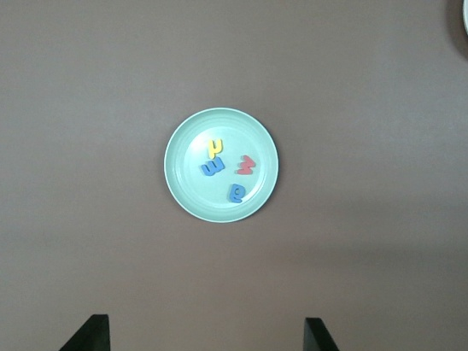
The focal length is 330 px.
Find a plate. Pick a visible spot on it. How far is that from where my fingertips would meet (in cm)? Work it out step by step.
Where the fingertips would meet: pixel (207, 333), depth ≈ 16.4 cm
Plate: pixel (220, 154), depth ≈ 59.4 cm
Forward = object depth - fingertip depth = 59.4 - 16.4 = 43.0 cm
Right of the fingertips ≈ -0.3 cm
Down from the fingertips ≈ -16.0 cm
Total distance = √(forward² + right² + down²) = √(43.0² + (-0.3)² + (-16.0)²) = 45.9 cm
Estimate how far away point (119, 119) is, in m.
0.60
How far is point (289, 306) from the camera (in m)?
0.64
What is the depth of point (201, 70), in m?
0.58
